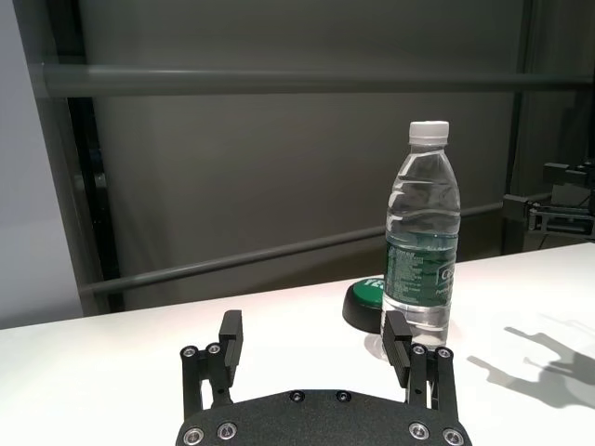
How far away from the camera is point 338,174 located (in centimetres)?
101.2

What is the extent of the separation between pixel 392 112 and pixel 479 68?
0.359 meters

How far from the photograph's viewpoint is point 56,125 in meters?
0.527

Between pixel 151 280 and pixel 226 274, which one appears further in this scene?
pixel 226 274

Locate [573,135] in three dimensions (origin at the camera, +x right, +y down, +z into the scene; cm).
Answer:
(88.3, -27.7, 114.3)

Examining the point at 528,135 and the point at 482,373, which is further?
the point at 528,135

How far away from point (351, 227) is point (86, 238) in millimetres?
685

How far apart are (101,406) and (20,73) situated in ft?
1.165

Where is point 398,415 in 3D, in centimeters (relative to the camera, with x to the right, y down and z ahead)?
(2.8, 5.3, 9.9)

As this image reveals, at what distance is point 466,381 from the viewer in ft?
1.066

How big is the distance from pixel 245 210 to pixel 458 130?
737 mm

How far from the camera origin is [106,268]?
0.854 metres

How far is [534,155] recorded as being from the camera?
4.436ft

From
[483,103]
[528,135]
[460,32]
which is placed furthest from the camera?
[528,135]

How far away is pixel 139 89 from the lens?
1.880 ft

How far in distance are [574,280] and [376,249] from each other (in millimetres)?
648

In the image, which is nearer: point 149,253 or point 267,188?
point 149,253

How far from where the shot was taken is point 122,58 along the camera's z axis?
0.746 meters

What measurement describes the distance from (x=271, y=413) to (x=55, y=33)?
2.934ft

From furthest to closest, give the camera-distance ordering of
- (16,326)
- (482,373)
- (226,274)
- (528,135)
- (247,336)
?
(528,135), (226,274), (16,326), (247,336), (482,373)

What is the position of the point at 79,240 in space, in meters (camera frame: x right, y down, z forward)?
(-0.340, 0.028, 0.571)

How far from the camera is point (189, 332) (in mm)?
416

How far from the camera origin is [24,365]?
36.4 centimetres
